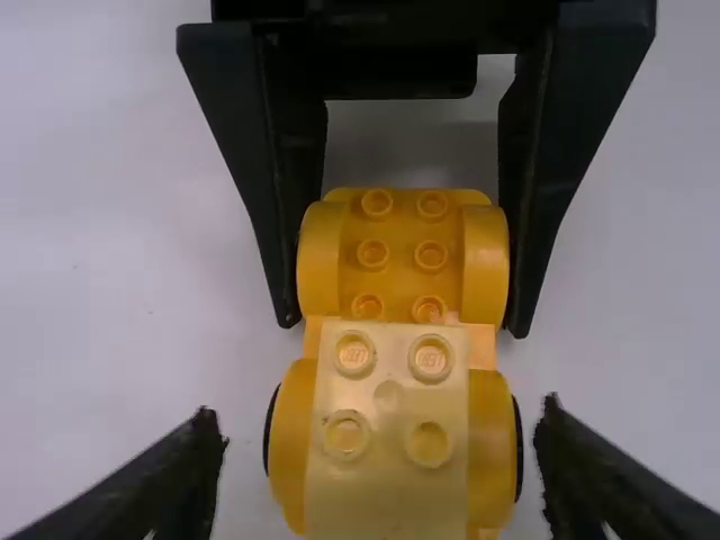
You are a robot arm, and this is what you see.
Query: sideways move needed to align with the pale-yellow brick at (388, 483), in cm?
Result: Close to 0.3 centimeters right.
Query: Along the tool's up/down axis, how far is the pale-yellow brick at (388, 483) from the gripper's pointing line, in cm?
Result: 0.5 centimeters down relative to the gripper axis.
